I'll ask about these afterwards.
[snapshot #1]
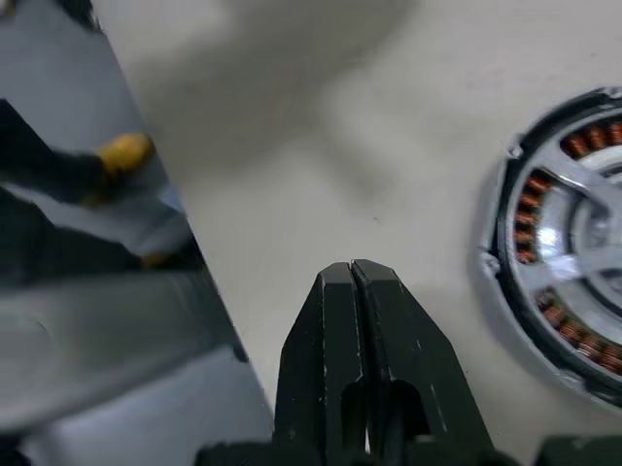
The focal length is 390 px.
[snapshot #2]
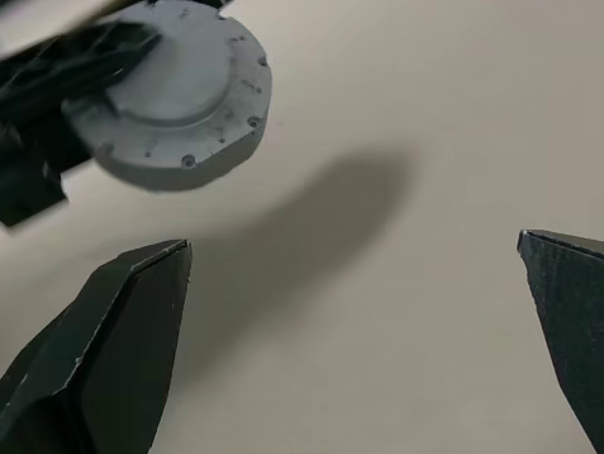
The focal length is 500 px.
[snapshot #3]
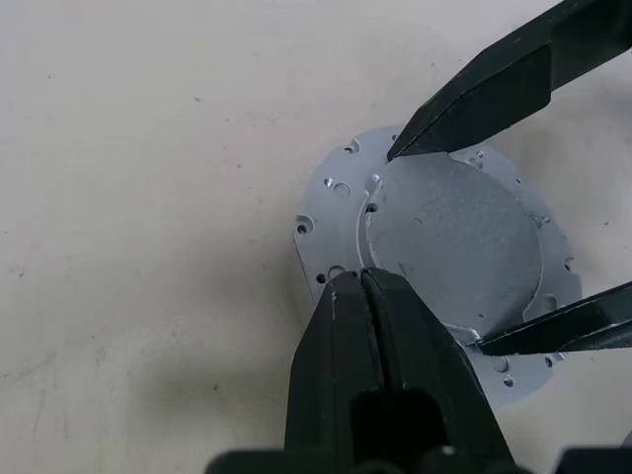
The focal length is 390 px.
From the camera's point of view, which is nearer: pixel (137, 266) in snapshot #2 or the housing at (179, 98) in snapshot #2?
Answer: pixel (137, 266) in snapshot #2
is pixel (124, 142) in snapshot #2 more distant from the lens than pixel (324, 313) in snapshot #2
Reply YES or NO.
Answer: NO
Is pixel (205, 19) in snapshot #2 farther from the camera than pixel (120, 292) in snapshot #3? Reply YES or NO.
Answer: YES
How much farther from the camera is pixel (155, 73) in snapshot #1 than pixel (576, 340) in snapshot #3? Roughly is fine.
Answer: 9 cm
